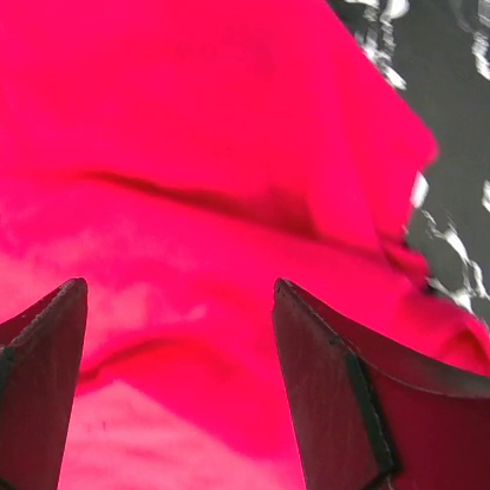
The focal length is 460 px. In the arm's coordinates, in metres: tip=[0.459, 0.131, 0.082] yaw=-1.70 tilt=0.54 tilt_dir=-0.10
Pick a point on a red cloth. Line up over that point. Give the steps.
Red cloth: pixel (203, 142)
Where the gripper would land: (181, 235)
Offset right in the picture ≈ 0.009 m
Offset up in the picture ≈ 0.038 m
Picture right, in the arm's axes = (cos(yaw), sin(yaw)) = (cos(-1.70), sin(-1.70)) = (-0.129, -0.992)
Picture up, in the arm's axes = (-sin(yaw), cos(yaw)) = (0.992, -0.129)
Move = offset right * picture right + offset up * picture up = 0.009 * (-0.129, -0.992) + 0.038 * (0.992, -0.129) = (0.037, -0.014) m
New position = tip + move = (0.459, 0.131) + (0.037, -0.014) = (0.496, 0.117) m
Distance to move = sqrt(0.037^2 + (-0.014)^2) = 0.040 m
Lined up before the move (within 0.02 m)? 0.040 >= 0.02, so no
